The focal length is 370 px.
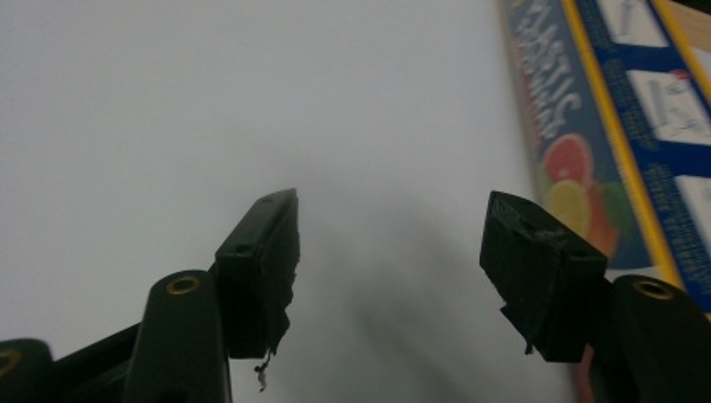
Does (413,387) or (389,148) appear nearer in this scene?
(413,387)

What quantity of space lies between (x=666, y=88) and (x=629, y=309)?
0.14 metres

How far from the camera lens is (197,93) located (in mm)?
197

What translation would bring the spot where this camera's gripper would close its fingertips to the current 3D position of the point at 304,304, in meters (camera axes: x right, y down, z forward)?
(-0.029, 0.035, 0.035)

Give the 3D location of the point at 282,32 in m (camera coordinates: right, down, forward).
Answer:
(-0.045, -0.105, 0.227)

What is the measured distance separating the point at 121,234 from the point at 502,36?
0.818ft

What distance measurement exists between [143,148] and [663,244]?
21.4 cm

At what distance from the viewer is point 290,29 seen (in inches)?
8.99

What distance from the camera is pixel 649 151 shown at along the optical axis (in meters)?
0.13

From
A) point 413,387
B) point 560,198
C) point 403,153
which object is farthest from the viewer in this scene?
point 403,153

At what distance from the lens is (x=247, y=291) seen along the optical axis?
0.07m

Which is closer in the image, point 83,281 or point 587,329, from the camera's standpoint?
point 587,329

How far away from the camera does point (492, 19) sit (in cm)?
25.0

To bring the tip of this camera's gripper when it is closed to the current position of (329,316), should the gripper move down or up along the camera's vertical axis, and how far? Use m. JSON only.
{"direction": "down", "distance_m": 0.040}

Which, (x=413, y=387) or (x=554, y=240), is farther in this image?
(x=413, y=387)

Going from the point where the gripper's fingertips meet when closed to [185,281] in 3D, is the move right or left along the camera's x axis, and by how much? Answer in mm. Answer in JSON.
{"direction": "left", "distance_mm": 41}

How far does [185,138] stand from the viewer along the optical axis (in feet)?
0.60

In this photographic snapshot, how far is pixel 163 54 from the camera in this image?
0.21m

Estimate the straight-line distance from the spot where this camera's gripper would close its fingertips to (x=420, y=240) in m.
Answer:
0.06

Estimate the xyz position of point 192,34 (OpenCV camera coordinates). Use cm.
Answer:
(-9.9, -10.1, 22.0)

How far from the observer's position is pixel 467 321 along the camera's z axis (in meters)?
0.15

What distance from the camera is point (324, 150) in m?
0.18

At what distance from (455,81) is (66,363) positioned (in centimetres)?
21.4

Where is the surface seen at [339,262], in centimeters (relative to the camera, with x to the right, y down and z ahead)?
(-0.7, 2.6, 15.7)

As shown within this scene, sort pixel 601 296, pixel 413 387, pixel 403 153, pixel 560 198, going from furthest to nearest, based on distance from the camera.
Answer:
pixel 403 153 > pixel 560 198 > pixel 413 387 > pixel 601 296

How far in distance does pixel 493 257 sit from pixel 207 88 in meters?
0.17

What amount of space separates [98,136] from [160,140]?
0.099 ft
